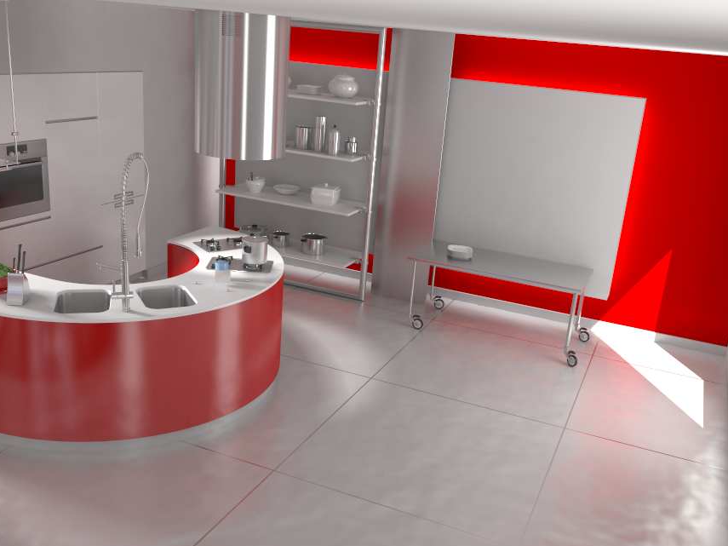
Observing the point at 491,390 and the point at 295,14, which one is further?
the point at 491,390

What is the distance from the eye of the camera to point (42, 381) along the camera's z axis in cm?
440

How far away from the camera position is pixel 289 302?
7.34 meters

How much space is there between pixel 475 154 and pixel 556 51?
1.15 metres

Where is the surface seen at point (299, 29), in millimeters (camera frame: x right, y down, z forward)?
(-660, -2485, 7765)

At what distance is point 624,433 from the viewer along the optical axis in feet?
17.4

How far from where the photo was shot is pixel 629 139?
21.2 ft

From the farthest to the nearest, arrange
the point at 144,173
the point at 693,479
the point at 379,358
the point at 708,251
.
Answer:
the point at 144,173 → the point at 708,251 → the point at 379,358 → the point at 693,479

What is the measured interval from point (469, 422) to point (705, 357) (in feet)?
9.24

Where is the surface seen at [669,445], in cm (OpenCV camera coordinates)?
(213, 120, 520)

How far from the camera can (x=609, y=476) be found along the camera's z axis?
4.76 m

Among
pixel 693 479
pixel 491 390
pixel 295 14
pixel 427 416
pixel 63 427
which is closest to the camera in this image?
pixel 295 14

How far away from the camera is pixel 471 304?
7.70 meters

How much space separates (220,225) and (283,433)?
353cm

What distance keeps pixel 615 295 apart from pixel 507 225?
4.07 feet

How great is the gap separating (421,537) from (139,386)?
6.13ft

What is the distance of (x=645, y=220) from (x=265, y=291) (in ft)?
12.3

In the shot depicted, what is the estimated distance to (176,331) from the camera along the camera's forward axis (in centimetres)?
452

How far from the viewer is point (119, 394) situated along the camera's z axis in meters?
4.48

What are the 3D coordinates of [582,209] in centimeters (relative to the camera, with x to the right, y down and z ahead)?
(197, -57, 677)

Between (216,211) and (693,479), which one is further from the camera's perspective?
(216,211)

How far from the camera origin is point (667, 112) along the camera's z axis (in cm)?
657

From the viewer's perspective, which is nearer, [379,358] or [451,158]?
[379,358]
